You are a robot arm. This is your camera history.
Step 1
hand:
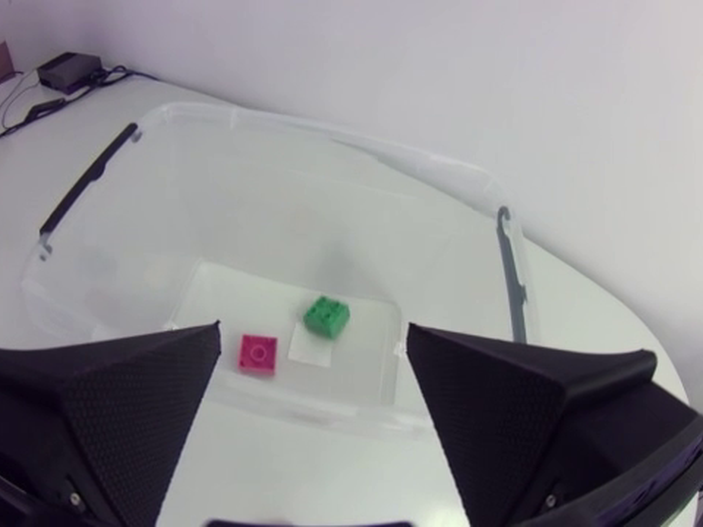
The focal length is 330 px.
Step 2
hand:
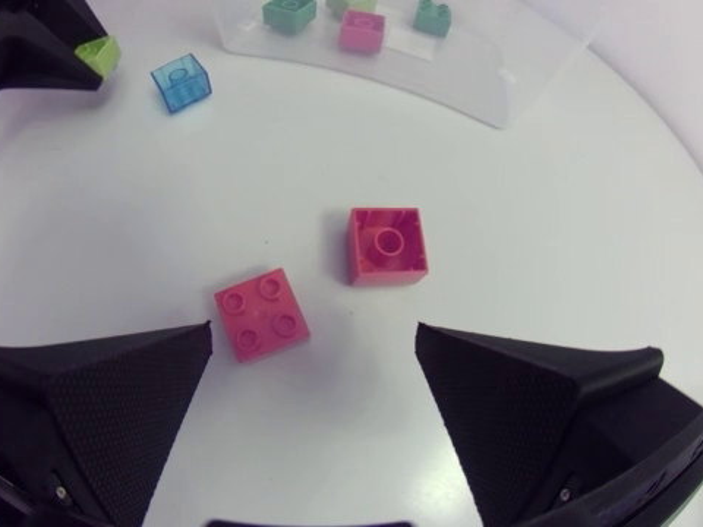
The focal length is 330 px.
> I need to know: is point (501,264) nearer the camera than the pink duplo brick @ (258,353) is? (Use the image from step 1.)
yes
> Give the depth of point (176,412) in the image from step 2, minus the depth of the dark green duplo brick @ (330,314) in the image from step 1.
-23.9 centimetres
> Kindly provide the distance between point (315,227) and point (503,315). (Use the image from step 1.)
17.0 centimetres
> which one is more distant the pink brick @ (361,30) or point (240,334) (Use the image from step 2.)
the pink brick @ (361,30)
